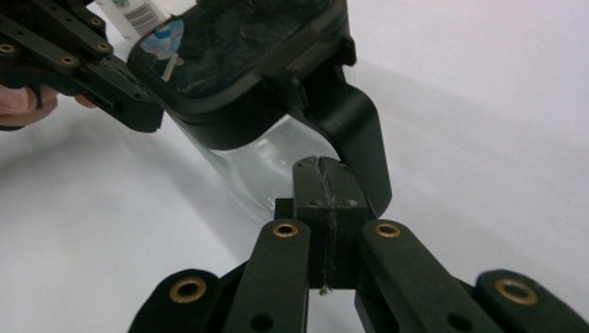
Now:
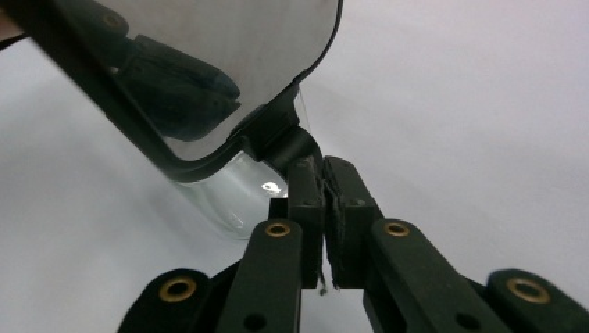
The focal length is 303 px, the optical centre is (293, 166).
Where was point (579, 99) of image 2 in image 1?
out of view
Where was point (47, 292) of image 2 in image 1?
[75, 273]
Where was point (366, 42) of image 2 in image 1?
[398, 18]
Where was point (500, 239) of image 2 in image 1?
[566, 218]
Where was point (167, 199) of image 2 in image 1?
[194, 180]
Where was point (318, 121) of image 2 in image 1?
hidden
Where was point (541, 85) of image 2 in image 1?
out of view
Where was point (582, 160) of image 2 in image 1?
out of view
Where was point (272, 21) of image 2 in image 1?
out of view
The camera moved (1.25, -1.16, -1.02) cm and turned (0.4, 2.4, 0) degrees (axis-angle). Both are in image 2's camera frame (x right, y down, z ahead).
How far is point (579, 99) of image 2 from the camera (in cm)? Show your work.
In image 1: out of view, so can't triangulate
Depth ≈ 17.8 cm
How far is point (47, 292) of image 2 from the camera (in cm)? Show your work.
In image 1: (75, 273)
Lens distortion: small
Without the rotation = (75, 273) rotated by (-0.4, -2.4, 0) degrees = (55, 279)
Parallax in y = 279 - 292 = -13 px
Pixels from centre = 279 - 166 = 113 px
Depth = (focal length * move down - pixels from centre * move ahead) / parallax = (303 * (-1.16) - 113 * (-1.02)) / (-13) = (-351.48 - (-115.26)) / (-13) = -236.22 / (-13) = 18.2 cm
